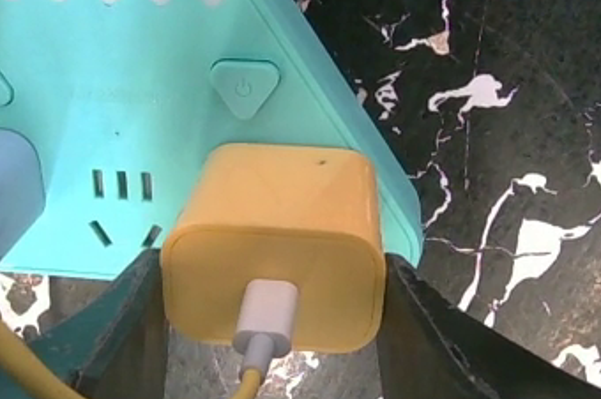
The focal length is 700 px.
Operator: To move the triangular power strip toward the frame edge it is already nearest, should the wrist yaw left or right?
Robot: right
Operator: Would the triangular power strip mostly fit inside a crop of the image's right half?
Robot: no
Operator: Starting a slow downward pan at the top of the picture, which would a viewer see before the other: the triangular power strip or the yellow plug?
Robot: the triangular power strip
